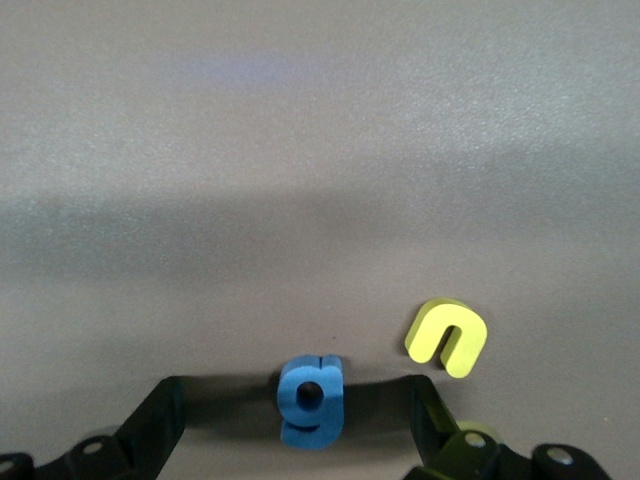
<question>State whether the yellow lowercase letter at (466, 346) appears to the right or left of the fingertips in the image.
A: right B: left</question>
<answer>A</answer>
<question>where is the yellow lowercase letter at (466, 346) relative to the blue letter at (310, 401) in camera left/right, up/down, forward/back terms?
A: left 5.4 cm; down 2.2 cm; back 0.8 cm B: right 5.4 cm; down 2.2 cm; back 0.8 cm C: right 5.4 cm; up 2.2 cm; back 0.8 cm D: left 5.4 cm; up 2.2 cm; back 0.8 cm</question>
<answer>C</answer>
